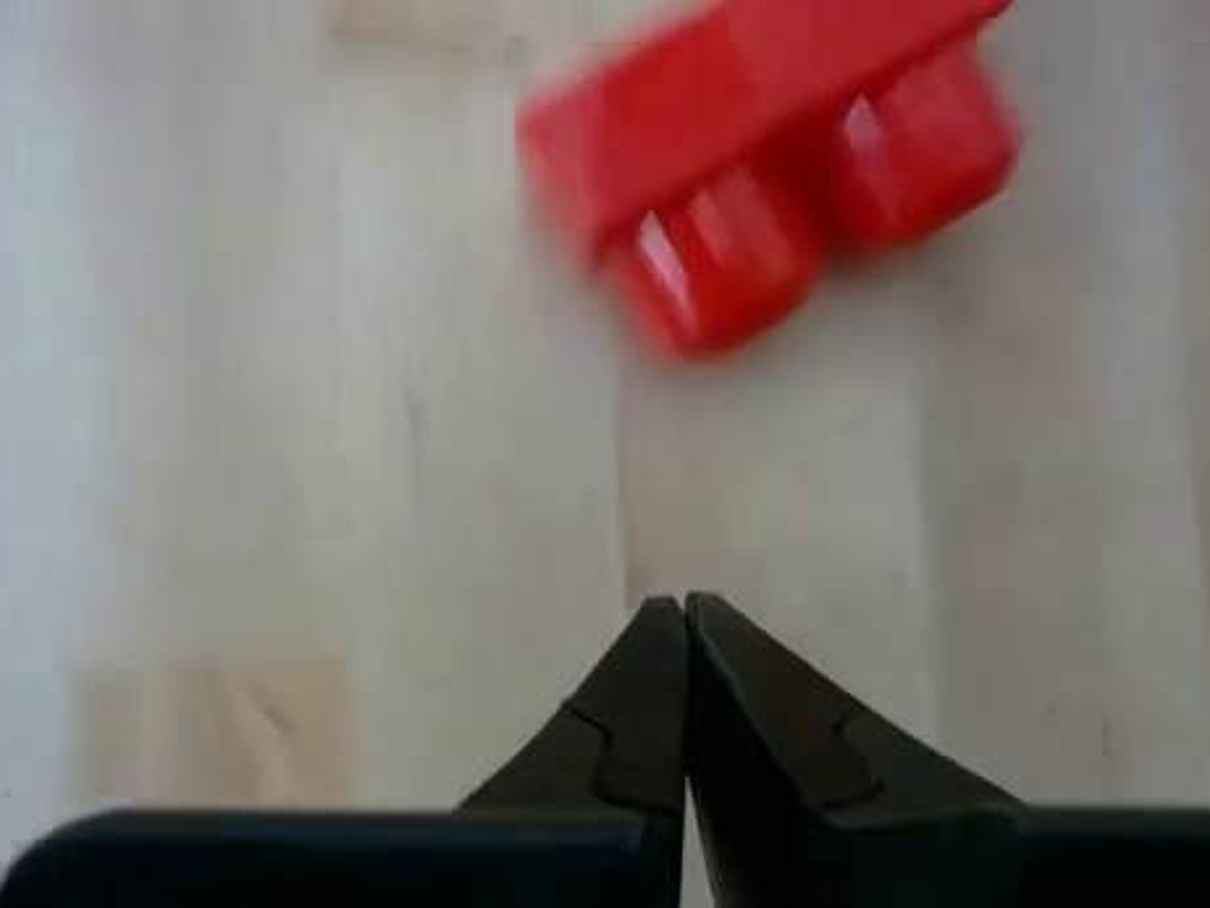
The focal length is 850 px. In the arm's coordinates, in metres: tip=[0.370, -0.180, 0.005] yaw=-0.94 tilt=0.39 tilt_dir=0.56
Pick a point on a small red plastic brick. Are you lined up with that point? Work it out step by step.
Small red plastic brick: pixel (793, 132)
Where the gripper would land: (670, 611)
Gap right in the picture ≈ 0.013 m
Gap up in the picture ≈ 0.061 m
Picture right, in the arm's axes = (cos(yaw), sin(yaw)) = (cos(-0.94), sin(-0.94)) = (0.590, -0.808)
Picture up, in the arm's axes = (-sin(yaw), cos(yaw)) = (0.808, 0.590)
Move = gap right * picture right + gap up * picture up = 0.013 * (0.590, -0.808) + 0.061 * (0.808, 0.590) = (0.057, 0.025) m
Goal = tip + move = (0.370, -0.180) + (0.057, 0.025) = (0.427, -0.155) m
Length of the move = sqrt(0.057^2 + 0.025^2) = 0.062 m
Lined up (within 0.02 m)? 0.062 >= 0.02, so no
